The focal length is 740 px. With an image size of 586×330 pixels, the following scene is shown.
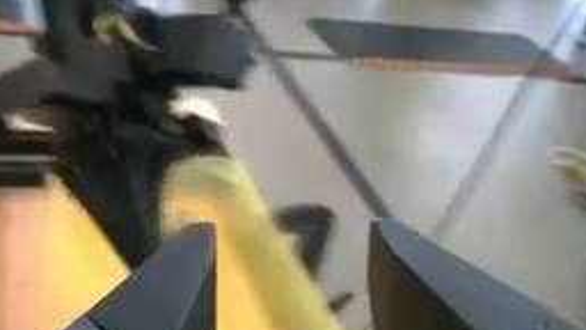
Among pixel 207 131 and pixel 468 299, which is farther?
pixel 207 131

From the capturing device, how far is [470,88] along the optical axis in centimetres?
336.5

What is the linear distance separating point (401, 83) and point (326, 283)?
1406 millimetres

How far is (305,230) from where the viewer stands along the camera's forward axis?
749 mm

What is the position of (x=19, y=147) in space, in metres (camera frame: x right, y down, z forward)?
(-0.279, -0.018, 0.738)

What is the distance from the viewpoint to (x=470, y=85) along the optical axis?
3.390m

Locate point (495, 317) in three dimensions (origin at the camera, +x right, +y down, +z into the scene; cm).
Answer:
(2.0, 1.5, 7.8)

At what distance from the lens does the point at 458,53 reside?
367.0 centimetres

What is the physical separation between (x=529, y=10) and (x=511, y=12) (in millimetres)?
200

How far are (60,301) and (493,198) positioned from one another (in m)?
2.219

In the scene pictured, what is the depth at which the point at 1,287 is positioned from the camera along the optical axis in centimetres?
60.0

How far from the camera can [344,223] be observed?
226.8 centimetres

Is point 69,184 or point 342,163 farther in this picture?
point 342,163

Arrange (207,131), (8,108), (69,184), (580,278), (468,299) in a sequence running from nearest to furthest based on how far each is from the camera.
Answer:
1. (468,299)
2. (8,108)
3. (69,184)
4. (207,131)
5. (580,278)

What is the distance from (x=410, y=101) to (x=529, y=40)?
1.372 m

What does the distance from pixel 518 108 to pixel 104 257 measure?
293.0 centimetres

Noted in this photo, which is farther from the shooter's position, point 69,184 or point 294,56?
point 294,56

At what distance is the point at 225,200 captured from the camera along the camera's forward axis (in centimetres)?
74.6

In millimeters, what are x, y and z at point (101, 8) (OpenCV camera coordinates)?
(-105, -86, 394)

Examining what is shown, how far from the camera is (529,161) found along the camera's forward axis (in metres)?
2.946

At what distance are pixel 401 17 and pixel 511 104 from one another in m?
0.838

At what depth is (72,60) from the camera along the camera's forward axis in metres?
0.382

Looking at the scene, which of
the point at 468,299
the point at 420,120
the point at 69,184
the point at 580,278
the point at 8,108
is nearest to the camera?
the point at 468,299
